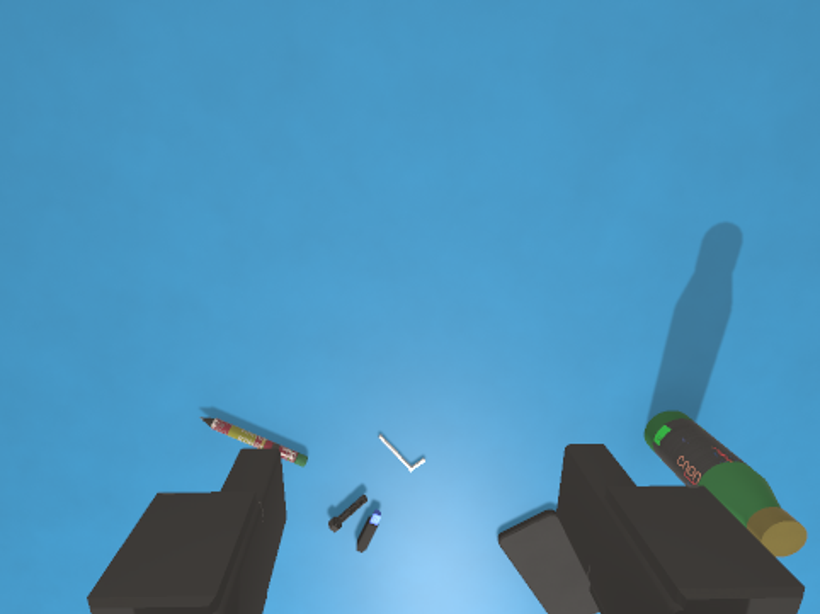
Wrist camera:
> From the jaws, how far left or right is pixel <584, 135> (m)? Use a full sentence.
The arm's lateral step to align the jaws with pixel <584, 135> is 0.155 metres right.
> distance left right from fingers to the bottle (m)? Use a full sentence.
Centering the tool tip on the bottle calls for a sideways translation of 0.248 metres right.
> how far from the bolt are the gripper tips right now
Report lengths in m. Use a full sentence.
From the fingertips, the distance to the bolt comes to 0.377 metres.
